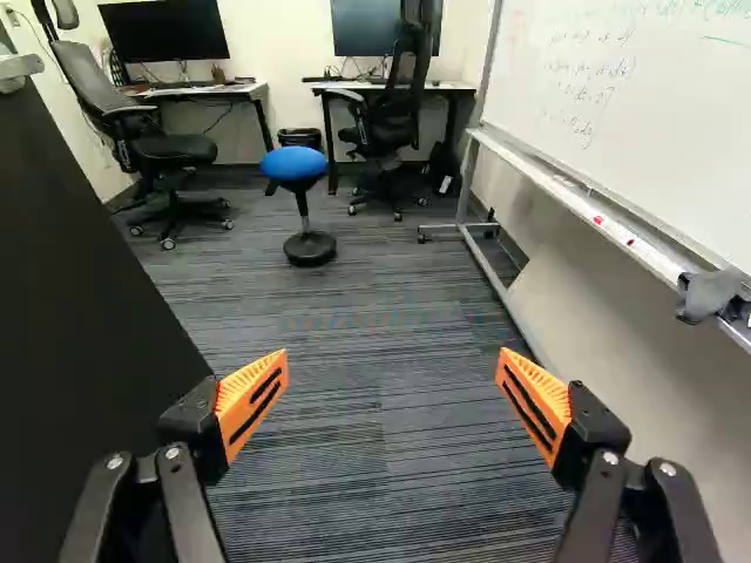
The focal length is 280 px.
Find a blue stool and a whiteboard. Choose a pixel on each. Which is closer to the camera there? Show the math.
Blue stool: pixel (296, 169), depth ≈ 130.5 cm
Whiteboard: pixel (629, 90), depth ≈ 64.7 cm
Comparison: 64.7 < 130.5
Closer to the camera: whiteboard
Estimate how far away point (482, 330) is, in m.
1.324
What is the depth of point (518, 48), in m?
1.096
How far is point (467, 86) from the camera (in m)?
2.286
